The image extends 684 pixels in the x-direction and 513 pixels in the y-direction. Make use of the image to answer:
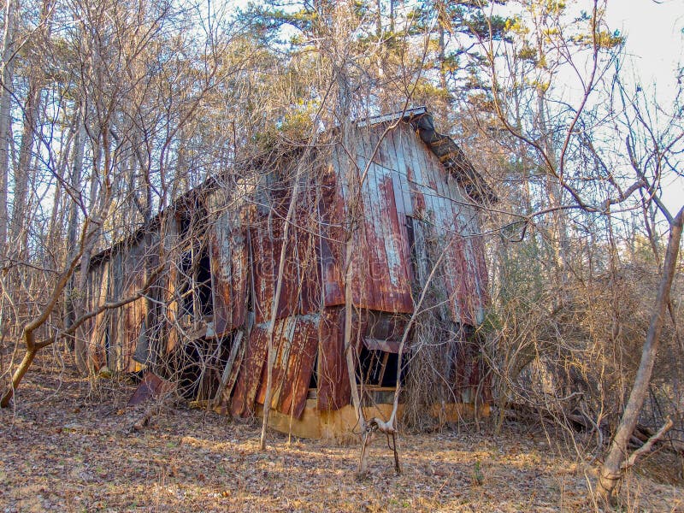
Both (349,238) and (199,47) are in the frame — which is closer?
(349,238)

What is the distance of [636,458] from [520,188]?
10.5m

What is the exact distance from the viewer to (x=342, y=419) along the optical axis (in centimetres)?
980

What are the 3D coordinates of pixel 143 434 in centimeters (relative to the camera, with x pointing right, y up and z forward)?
(-313, -281, 891)

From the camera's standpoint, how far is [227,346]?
11789 millimetres

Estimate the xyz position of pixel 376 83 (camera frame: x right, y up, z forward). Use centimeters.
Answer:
(58, 289, 945)

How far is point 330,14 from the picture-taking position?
10.1 meters

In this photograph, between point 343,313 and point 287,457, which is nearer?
point 287,457

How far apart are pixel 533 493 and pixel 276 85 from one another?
9.20 m

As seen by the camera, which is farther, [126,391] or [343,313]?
[126,391]

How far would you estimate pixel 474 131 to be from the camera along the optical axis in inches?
637

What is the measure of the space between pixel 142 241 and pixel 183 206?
1.82m

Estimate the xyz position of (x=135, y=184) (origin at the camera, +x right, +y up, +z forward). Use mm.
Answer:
(-5247, 1836, 14375)

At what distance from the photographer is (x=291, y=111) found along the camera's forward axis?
1140cm

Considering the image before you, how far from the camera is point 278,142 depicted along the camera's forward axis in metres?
10.6

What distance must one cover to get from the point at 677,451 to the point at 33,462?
9.71 meters

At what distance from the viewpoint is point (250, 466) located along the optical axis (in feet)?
25.6

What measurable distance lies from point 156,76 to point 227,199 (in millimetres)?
2653

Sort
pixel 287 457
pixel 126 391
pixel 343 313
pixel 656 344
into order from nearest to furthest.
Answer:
pixel 656 344, pixel 287 457, pixel 343 313, pixel 126 391

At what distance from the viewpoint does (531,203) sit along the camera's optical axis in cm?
1842

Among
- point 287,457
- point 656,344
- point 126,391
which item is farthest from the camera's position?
point 126,391

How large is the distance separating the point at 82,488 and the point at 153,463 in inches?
49.3

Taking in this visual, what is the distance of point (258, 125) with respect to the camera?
11.6 m
